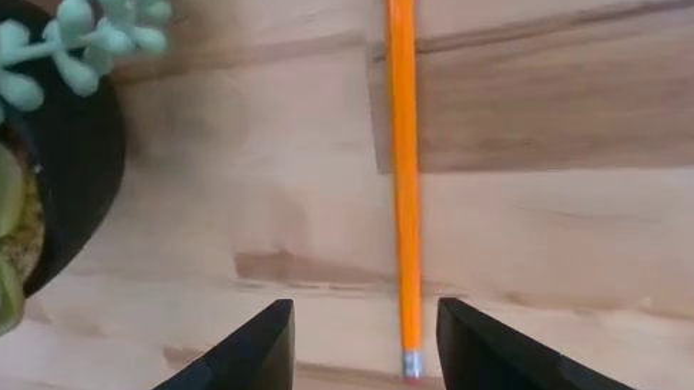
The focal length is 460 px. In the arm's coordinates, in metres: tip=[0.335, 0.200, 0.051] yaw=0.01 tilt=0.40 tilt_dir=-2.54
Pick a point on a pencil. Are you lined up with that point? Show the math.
Pencil: pixel (404, 168)
Spot straight below the gripper: (414, 212)
Error right in the image ≈ -0.005 m
Error up in the image ≈ 0.015 m
Image right, in the arm's axes = (cos(yaw), sin(yaw)) = (cos(0.01), sin(0.01)) = (1.000, 0.010)
Image up, in the arm's axes = (-sin(yaw), cos(yaw)) = (-0.010, 1.000)
Move = error right × image right + error up × image up = -0.005 × (1.000, 0.010) + 0.015 × (-0.010, 1.000) = (-0.005, 0.015) m
New position = tip + move = (0.335, 0.200) + (-0.005, 0.015) = (0.330, 0.215) m
Distance to move = √((-0.005)² + 0.015²) = 0.016 m
Lined up (within 0.02 m)? 0.016 < 0.02, so yes
